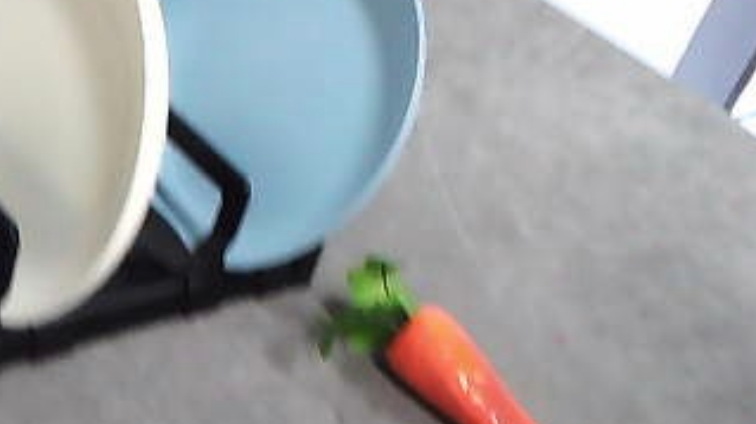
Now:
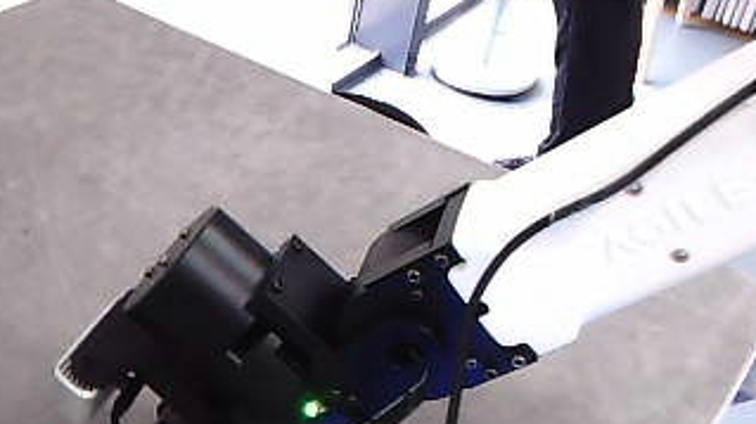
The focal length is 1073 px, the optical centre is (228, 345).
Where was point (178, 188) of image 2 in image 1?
[550, 127]
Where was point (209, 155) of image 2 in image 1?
[581, 111]
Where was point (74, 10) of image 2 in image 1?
out of view
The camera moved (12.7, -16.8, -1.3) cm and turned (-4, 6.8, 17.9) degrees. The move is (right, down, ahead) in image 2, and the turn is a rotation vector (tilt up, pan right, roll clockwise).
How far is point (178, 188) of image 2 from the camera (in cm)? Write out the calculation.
Same point in image 1: (550, 127)
Lens distortion: small
With the camera's turn undone = (550, 127) rotated by (4, -6.8, -17.9) degrees = (329, -14)
Parallax in y = -14 - 188 = -202 px
Pixels from centre = -14 - 345 = -359 px
Depth = (focal length · move down - pixels from centre · move ahead) / parallax = (1073 · (-16.8) - (-359) · (-1.3)) / (-202) = (-18026.4 - 466.7) / (-202) = -18493.1 / (-202) = 91.5 cm
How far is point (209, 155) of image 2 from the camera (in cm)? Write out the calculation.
Same point in image 1: (581, 111)
Lens distortion: small
With the camera's turn undone = (581, 111) rotated by (4, -6.8, -17.9) degrees = (353, -38)
Parallax in y = -38 - 155 = -193 px
Pixels from centre = -38 - 345 = -383 px
Depth = (focal length · move down - pixels from centre · move ahead) / parallax = (1073 · (-16.8) - (-383) · (-1.3)) / (-193) = (-18026.4 - 497.9) / (-193) = -18524.3 / (-193) = 96.0 cm
